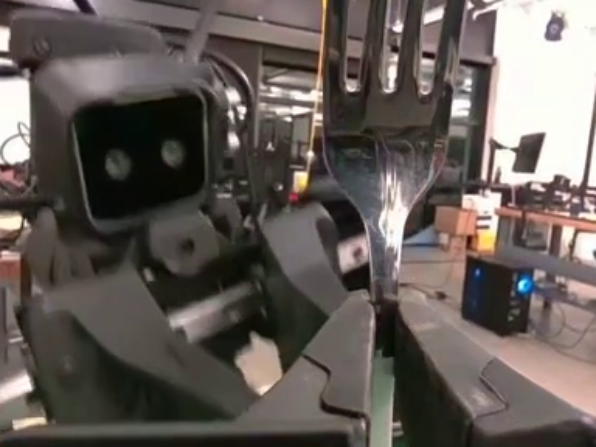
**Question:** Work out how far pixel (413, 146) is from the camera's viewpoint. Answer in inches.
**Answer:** About 4.2 in.

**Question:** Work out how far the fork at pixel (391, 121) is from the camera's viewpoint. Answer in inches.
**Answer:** About 4.2 in.

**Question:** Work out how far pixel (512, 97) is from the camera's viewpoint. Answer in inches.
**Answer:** About 200.9 in.

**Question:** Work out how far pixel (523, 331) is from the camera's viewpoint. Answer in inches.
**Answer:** About 126.9 in.

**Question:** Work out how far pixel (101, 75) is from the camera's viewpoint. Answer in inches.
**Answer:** About 6.0 in.

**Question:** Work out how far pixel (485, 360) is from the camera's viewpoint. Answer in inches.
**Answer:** About 2.7 in.

